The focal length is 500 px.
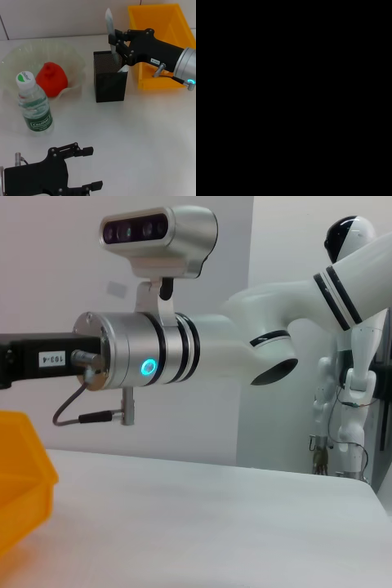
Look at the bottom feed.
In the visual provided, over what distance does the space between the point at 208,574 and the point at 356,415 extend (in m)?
1.480

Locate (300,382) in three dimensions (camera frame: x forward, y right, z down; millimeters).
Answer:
(2529, 529, -48)

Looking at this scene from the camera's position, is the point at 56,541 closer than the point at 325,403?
Yes

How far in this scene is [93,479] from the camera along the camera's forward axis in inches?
26.24

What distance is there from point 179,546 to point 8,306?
525 millimetres

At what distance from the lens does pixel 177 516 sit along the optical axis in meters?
0.554

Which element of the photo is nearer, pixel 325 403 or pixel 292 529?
pixel 292 529

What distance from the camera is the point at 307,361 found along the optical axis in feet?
8.244

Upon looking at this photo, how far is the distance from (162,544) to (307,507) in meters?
0.206

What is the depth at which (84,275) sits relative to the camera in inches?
31.42

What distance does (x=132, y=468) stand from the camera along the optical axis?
0.721m

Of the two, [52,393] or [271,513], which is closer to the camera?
[271,513]

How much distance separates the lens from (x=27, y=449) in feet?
1.529

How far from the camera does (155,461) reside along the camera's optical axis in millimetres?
771

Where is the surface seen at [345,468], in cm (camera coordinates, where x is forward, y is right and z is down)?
(182.9, 54.5, 28.3)

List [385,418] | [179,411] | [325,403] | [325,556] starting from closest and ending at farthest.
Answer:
[325,556] < [179,411] < [385,418] < [325,403]

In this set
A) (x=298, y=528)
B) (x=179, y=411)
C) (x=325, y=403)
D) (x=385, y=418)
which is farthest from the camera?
(x=325, y=403)

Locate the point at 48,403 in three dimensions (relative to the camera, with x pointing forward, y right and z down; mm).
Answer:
(820, -242, 18)

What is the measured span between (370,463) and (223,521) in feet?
5.168

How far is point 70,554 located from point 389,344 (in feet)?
5.706

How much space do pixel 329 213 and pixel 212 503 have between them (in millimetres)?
2182

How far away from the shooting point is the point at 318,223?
8.005 feet

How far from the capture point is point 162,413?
2.622ft
